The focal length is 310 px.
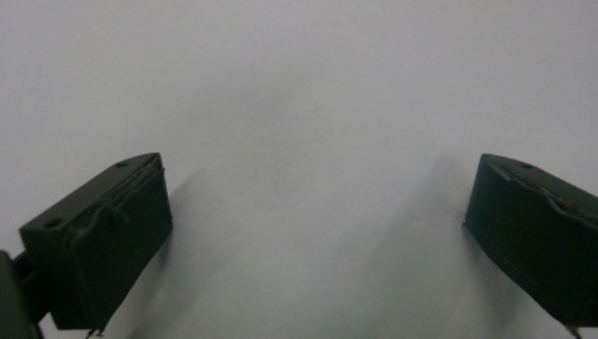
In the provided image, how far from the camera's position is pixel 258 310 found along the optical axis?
3.37 inches

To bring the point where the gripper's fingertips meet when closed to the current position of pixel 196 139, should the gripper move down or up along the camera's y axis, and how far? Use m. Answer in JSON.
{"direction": "up", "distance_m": 0.018}

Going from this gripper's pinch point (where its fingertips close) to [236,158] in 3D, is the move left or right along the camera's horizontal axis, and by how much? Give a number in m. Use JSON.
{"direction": "left", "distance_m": 0.031}

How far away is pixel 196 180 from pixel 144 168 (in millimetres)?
27

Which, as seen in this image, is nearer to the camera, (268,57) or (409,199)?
(409,199)

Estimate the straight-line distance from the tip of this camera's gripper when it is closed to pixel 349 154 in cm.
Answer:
1.7

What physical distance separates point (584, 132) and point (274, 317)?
125 mm

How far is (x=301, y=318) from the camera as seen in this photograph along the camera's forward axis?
0.085 metres

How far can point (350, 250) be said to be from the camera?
3.63 inches

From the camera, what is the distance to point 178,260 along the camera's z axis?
91mm

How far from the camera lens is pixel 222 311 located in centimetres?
8.5

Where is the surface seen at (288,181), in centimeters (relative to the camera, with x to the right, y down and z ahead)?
(-0.4, 0.4, 10.1)

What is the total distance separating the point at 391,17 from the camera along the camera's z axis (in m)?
0.131

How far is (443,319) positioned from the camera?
8.5cm

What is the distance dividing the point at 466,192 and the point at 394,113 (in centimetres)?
3.6

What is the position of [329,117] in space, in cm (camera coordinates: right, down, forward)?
(1.1, -1.9, 11.0)

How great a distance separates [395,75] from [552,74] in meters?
0.063

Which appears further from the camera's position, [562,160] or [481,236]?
[562,160]

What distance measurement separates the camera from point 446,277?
0.089m

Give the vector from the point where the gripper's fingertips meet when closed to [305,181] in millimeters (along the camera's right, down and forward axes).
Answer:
(-8, -4, -13)

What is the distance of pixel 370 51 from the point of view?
0.400 feet

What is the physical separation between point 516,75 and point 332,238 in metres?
0.099

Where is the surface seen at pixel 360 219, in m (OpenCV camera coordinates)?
(0.019, 0.016, 0.096)

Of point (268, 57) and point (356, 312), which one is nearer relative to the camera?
point (356, 312)
